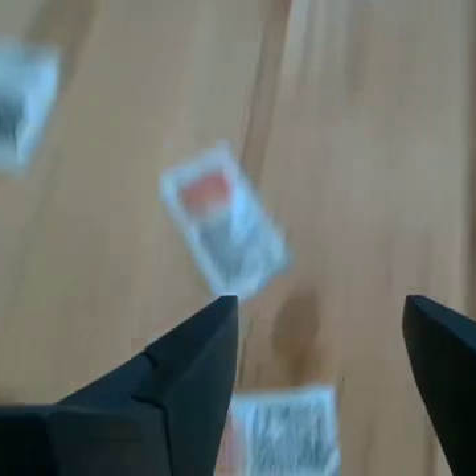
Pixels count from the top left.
fingertips to the white packet seen at (233, 237), forward component along the tool axis only?
A) 6.4 cm B) 4.5 cm
Answer: A
Looking at the image, is the white packet seen at (233, 237) situated on the gripper's left or right?
A) left B) right
Answer: A
